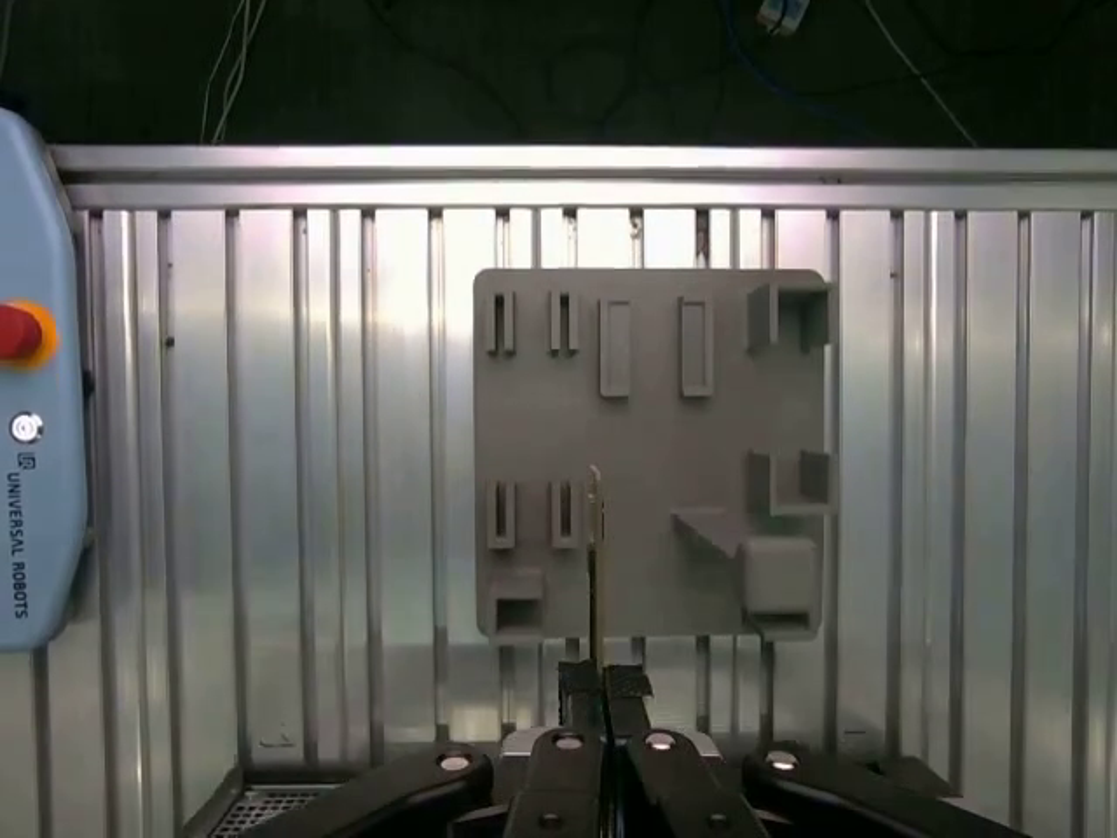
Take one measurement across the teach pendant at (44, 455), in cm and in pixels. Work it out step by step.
Actual span: about 27.5 cm
Opposite edges: (44, 147), (44, 645)
Span in the image = 645 - 147 = 498 px
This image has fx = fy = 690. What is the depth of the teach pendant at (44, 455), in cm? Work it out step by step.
Depth = focal length * actual span / span in the image = 690 * 27.5 / 498 = 38.1 cm
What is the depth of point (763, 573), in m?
0.272
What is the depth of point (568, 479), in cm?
40.6
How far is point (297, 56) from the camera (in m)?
1.229
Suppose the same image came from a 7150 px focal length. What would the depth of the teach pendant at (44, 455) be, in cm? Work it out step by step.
Depth = focal length * actual span / span in the image = 7150 * 27.5 / 498 = 394.8 cm
